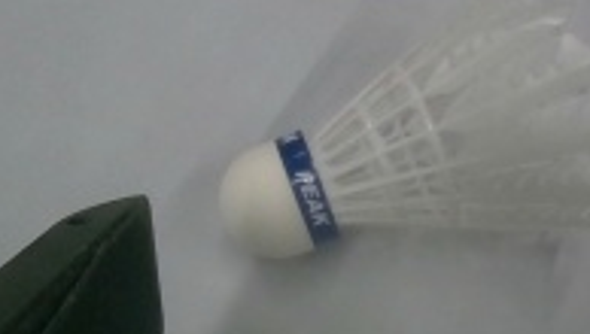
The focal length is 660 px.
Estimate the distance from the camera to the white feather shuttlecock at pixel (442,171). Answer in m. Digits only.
0.130

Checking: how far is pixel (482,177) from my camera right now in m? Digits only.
0.128

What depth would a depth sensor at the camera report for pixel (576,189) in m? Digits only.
0.125

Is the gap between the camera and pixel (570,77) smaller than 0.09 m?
No

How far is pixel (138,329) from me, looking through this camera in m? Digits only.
0.091

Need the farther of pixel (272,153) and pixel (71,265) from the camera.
pixel (272,153)

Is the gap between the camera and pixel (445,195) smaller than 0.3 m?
Yes

